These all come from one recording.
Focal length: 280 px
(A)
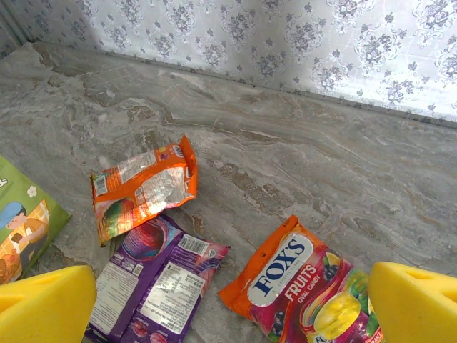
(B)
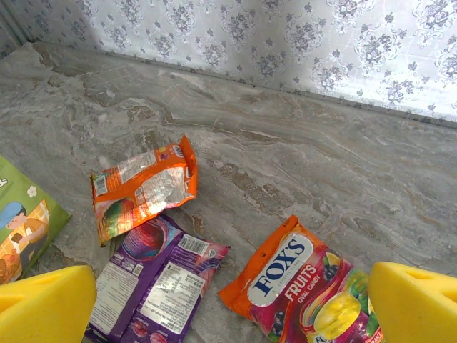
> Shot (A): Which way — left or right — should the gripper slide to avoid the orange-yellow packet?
left
